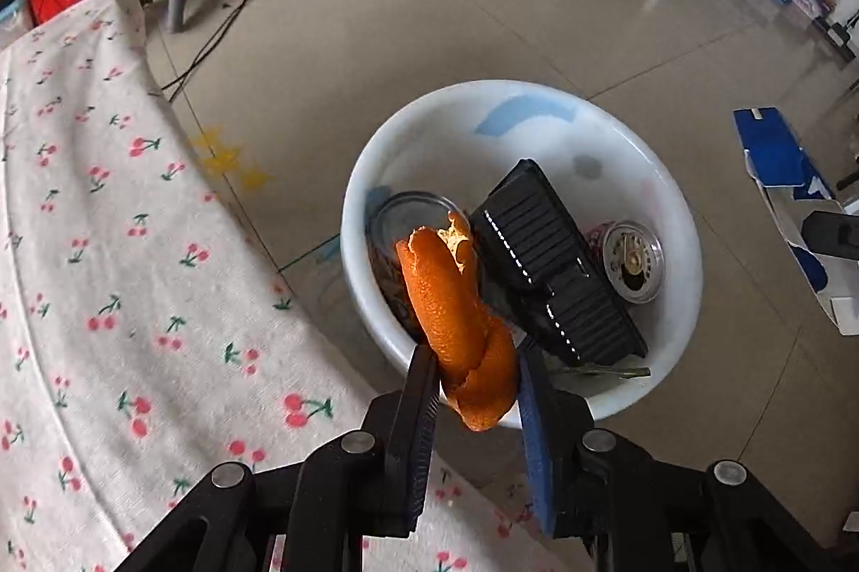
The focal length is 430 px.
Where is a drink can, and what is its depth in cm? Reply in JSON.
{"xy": [632, 262], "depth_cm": 23.2}
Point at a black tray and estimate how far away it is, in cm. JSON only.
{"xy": [553, 282], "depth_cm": 20.6}
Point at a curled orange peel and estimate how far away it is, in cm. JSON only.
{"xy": [458, 317], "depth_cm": 10.7}
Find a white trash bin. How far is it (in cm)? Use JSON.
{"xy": [663, 204], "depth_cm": 24.6}
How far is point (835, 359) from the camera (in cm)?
68.1
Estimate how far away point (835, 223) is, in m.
0.131
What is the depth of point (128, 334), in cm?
12.6
